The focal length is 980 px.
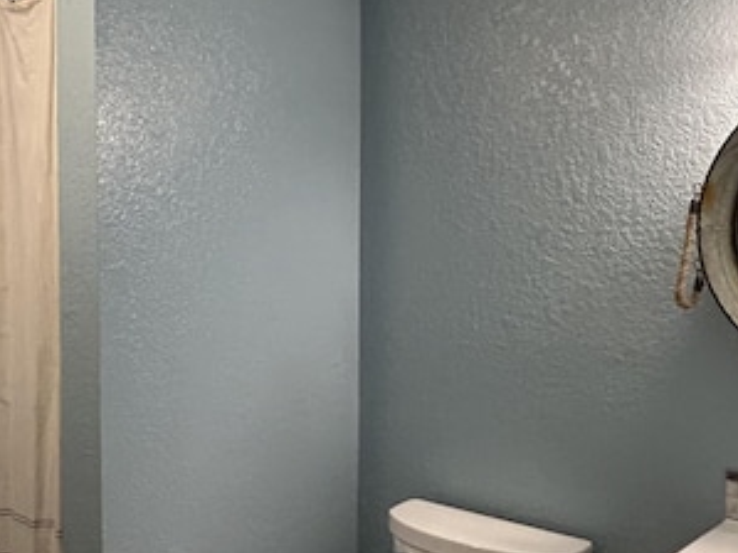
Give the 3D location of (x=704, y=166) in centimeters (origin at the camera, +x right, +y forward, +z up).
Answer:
(70, 224, 23)

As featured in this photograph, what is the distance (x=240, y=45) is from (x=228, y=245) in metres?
0.48

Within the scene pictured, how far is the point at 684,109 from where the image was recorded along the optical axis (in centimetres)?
226

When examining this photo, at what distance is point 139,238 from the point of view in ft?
6.80

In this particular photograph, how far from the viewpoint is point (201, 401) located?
2.24 meters

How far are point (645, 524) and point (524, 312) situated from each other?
56 centimetres

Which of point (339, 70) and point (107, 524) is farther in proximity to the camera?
point (339, 70)

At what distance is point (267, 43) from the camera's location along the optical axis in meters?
2.41

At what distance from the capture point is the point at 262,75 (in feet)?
7.86

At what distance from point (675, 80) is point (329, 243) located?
0.91 meters

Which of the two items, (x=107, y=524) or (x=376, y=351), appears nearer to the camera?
(x=107, y=524)

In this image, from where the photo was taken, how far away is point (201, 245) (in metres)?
2.23

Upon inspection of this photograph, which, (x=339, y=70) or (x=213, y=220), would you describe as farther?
(x=339, y=70)

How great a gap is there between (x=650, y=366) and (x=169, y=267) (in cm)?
111

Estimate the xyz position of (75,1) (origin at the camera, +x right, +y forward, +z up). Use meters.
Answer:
(-0.62, 1.99, 0.58)

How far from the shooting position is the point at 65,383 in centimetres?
206

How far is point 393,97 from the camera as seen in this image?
106 inches

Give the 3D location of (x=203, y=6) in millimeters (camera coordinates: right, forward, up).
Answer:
(-382, 2222, 620)

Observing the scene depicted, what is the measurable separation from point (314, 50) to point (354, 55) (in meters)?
0.18

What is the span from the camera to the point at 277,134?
2.45m

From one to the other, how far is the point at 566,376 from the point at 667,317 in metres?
0.28
